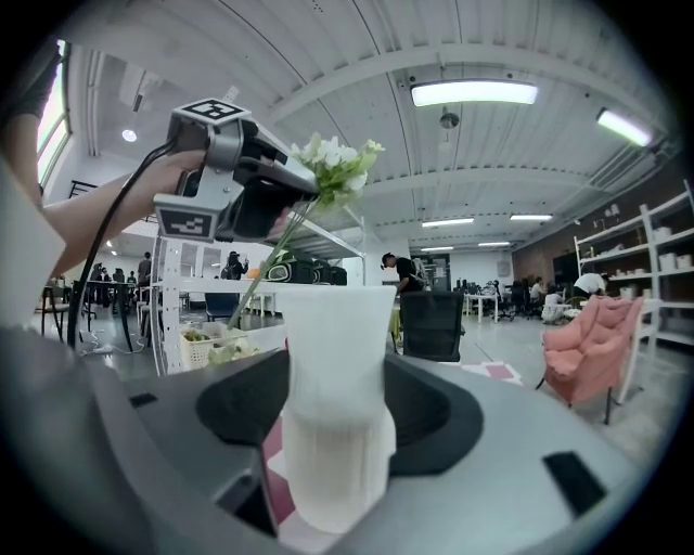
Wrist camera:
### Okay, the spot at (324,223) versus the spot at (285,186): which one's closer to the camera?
the spot at (285,186)

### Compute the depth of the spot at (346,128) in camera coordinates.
1.59 m

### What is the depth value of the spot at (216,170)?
0.11 m

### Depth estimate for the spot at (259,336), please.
1.11 m

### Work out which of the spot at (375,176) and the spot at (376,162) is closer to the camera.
the spot at (376,162)

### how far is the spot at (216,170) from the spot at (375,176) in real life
3.01 m

